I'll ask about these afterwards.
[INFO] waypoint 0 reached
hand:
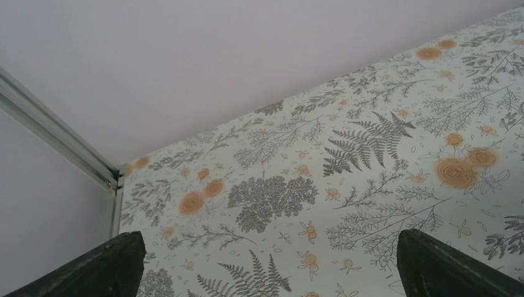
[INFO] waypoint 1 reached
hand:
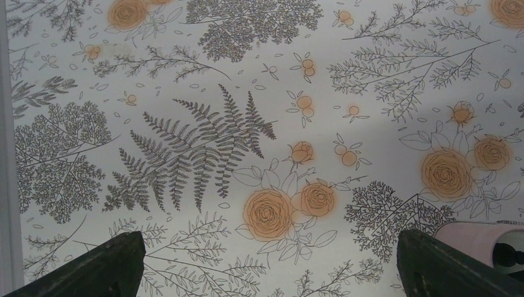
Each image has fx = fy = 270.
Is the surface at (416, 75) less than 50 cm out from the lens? yes
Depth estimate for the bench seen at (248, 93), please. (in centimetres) 24.0 cm
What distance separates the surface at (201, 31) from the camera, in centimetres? 25.7 cm
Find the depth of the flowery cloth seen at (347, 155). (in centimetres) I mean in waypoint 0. 39.6 cm
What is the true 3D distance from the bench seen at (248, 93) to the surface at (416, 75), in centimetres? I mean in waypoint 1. 14.8 cm
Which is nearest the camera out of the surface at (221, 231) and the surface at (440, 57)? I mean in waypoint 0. the surface at (221, 231)
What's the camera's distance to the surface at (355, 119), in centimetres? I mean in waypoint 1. 22.9 cm
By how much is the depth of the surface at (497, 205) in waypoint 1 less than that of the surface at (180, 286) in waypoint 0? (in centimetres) 13.0 cm
